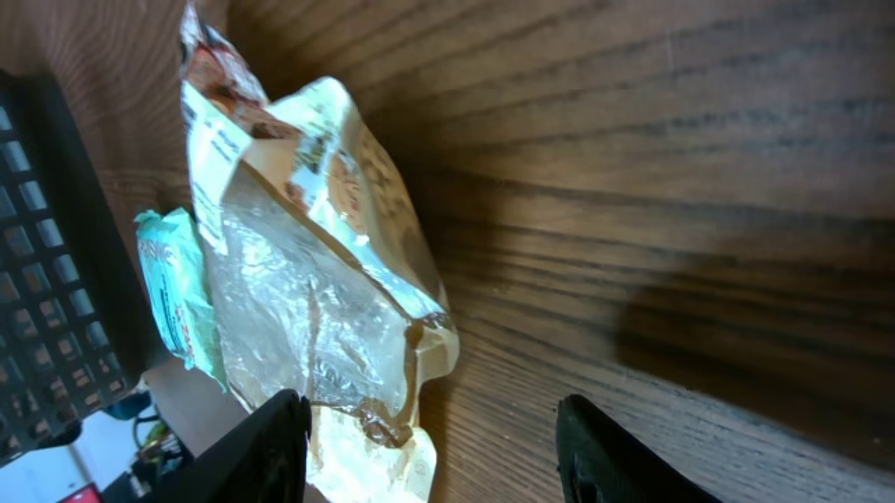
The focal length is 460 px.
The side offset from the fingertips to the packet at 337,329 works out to 1.2 in to the left.
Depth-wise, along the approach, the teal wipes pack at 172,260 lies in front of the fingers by 6.7 in.
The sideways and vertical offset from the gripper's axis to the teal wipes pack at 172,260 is 6.4 in to the left and 1.8 in down.
